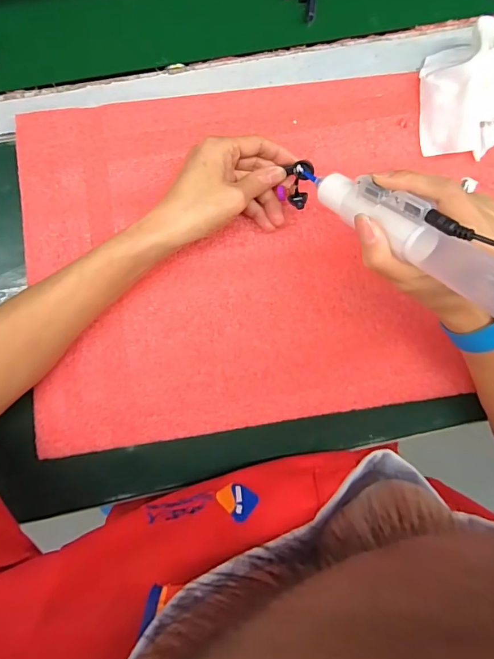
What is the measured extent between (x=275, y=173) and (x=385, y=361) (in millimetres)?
172

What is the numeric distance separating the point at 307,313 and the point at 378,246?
0.117 m

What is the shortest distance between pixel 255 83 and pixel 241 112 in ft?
0.116

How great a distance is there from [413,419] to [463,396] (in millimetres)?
44

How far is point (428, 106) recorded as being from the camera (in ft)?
1.092

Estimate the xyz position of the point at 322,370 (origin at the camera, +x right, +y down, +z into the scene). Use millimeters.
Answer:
(59, 27, 356)

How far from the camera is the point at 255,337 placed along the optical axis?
13.72 inches

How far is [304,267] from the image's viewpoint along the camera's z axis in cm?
34.8

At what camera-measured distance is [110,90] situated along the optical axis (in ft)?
1.075

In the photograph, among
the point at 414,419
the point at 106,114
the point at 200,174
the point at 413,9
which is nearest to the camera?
the point at 200,174

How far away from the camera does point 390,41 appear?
0.342 metres

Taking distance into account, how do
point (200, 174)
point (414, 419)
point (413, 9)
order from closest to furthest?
point (200, 174), point (414, 419), point (413, 9)

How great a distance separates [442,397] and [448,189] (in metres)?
0.196

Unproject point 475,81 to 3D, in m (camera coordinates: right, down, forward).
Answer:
(0.177, -0.191, 0.302)

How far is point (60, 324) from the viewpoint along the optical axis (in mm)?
297

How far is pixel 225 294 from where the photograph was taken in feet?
1.130

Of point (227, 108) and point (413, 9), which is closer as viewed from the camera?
point (227, 108)

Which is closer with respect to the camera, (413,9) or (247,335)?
(247,335)

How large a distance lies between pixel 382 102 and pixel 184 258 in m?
0.215

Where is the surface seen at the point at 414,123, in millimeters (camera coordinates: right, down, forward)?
(143, -175, 340)

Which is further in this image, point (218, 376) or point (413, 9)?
point (413, 9)

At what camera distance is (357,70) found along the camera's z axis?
0.340m

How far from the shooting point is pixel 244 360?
35.0 centimetres
